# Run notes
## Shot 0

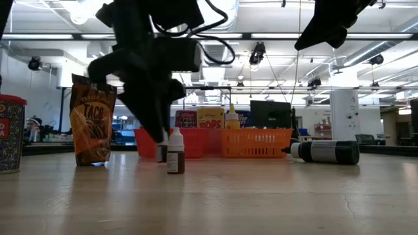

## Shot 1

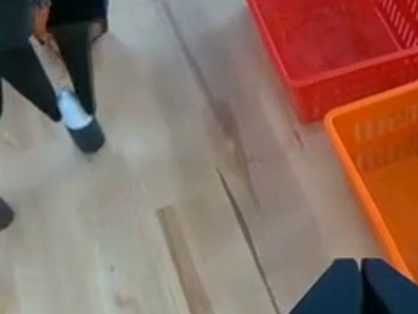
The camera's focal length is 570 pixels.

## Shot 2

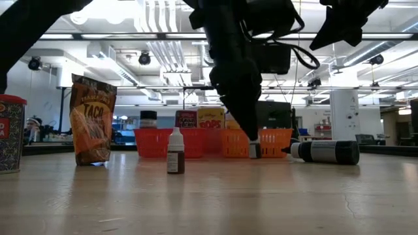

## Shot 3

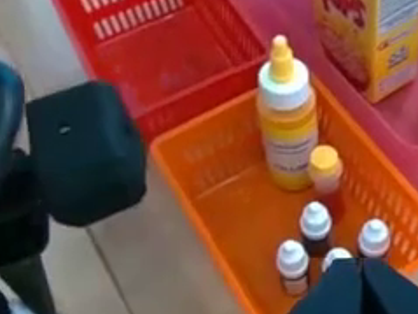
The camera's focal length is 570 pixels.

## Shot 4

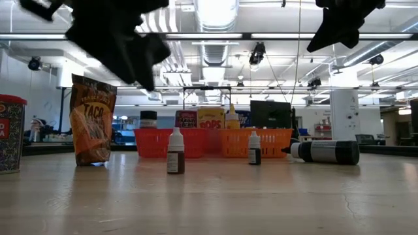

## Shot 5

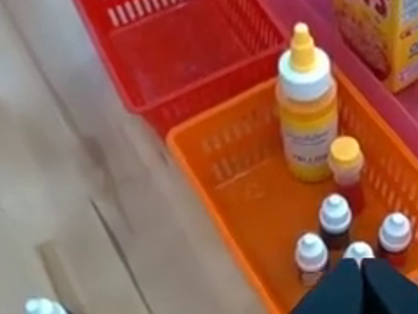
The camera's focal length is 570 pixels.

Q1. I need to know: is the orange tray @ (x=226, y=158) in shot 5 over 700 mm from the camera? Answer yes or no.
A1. No

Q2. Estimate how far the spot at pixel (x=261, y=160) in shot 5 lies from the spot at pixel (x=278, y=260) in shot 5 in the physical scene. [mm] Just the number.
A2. 73

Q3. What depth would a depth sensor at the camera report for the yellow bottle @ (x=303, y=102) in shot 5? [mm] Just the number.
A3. 304

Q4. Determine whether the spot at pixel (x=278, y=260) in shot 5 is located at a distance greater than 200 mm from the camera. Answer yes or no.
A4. Yes

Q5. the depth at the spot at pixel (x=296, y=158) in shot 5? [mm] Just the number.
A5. 349

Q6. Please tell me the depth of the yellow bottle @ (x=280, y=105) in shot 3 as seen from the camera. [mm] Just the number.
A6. 310

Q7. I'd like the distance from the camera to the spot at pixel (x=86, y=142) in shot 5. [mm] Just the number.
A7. 428

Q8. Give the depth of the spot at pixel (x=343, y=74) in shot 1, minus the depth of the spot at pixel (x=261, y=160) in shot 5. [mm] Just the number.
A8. -66

